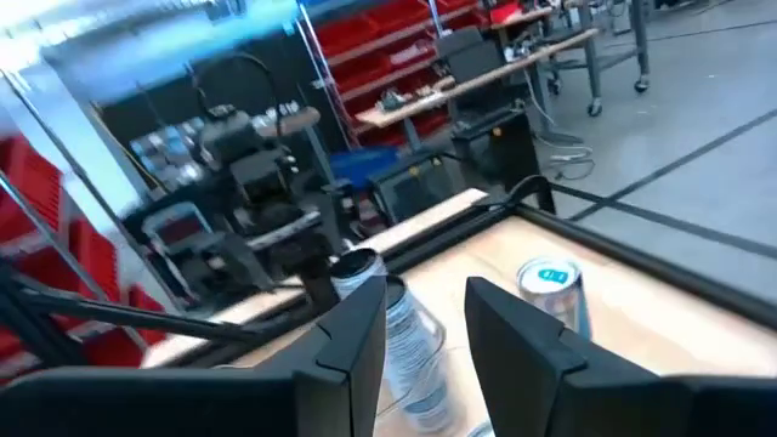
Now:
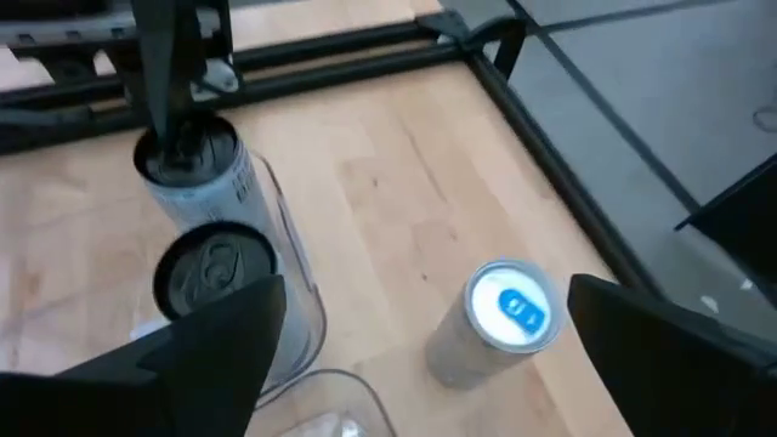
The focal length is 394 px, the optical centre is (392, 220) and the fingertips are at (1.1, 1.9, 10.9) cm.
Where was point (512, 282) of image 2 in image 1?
[544, 266]
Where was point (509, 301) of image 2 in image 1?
[544, 274]
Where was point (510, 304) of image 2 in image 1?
[545, 275]
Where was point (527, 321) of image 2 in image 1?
[559, 278]
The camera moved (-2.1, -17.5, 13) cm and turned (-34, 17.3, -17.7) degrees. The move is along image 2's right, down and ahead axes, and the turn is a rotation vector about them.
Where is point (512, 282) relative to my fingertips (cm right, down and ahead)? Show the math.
Match in image 1: (544, 266)
Lens distortion: small
Corrected for the turn = (544, 266) rotated by (34, -17.3, 17.7) degrees = (440, 53)
Parallax in y = 53 - 282 = -229 px
Pixels from centre = 53 - 220 = -167 px
Depth = (focal length * move down - pixels from centre * move ahead) / parallax = (394 * (-17.5) - (-167) * 13) / (-229) = (-6895 - (-2171)) / (-229) = -4724 / (-229) = 20.6 cm
Right of the camera = (x - centre x) * depth / focal length = (512 - 392) * 20.6 / 394 = 6.3 cm
Down from the camera = (y - centre y) * depth / focal length = (282 - 220) * 20.6 / 394 = 3.2 cm
Offset = (right, down, depth) - fingertips = (6.3, 3.2, 20.6) - (1.1, 1.9, 10.9) = (5.2, 1.3, 9.7) cm
Would closing now pinch that exact spot? no
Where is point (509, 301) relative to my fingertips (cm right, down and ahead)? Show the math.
Match in image 1: (544, 274)
Lens distortion: small
Corrected for the turn = (544, 274) rotated by (34, -17.3, 17.7) degrees = (437, 61)
Parallax in y = 61 - 301 = -240 px
Pixels from centre = 61 - 220 = -159 px
Depth = (focal length * move down - pixels from centre * move ahead) / parallax = (394 * (-17.5) - (-159) * 13) / (-240) = (-6895 - (-2067)) / (-240) = -4828 / (-240) = 20.1 cm
Right of the camera = (x - centre x) * depth / focal length = (509 - 392) * 20.1 / 394 = 6.0 cm
Down from the camera = (y - centre y) * depth / focal length = (301 - 220) * 20.1 / 394 = 4.1 cm
Offset = (right, down, depth) - fingertips = (6.0, 4.1, 20.1) - (1.1, 1.9, 10.9) = (4.9, 2.2, 9.2) cm
Would closing now pinch that exact spot? no
